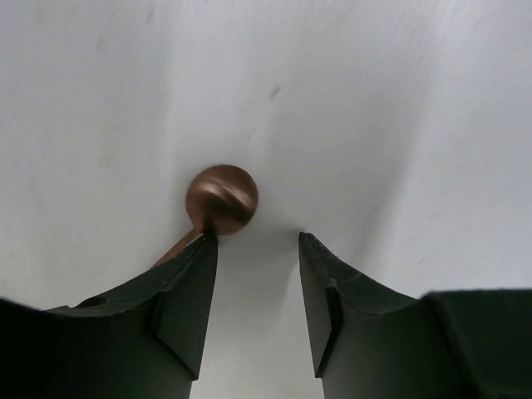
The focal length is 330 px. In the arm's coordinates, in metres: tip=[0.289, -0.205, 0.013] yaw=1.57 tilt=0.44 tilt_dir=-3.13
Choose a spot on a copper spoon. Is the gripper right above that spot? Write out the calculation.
Copper spoon: at (222, 194)
Where the gripper would land: (255, 239)
Gap right in the picture ≈ -0.012 m
Gap up in the picture ≈ 0.026 m
Picture right, in the arm's axes = (cos(yaw), sin(yaw)) = (cos(1.57), sin(1.57)) = (0.001, 1.000)
Picture up, in the arm's axes = (-sin(yaw), cos(yaw)) = (-1.000, 0.001)
Move = gap right * picture right + gap up * picture up = -0.012 * (0.001, 1.000) + 0.026 * (-1.000, 0.001) = (-0.026, -0.012) m
New position = tip + move = (0.289, -0.205) + (-0.026, -0.012) = (0.263, -0.217) m
Distance to move = sqrt((-0.026)^2 + (-0.012)^2) = 0.029 m
Lined up (within 0.02 m)? 0.029 >= 0.02, so no
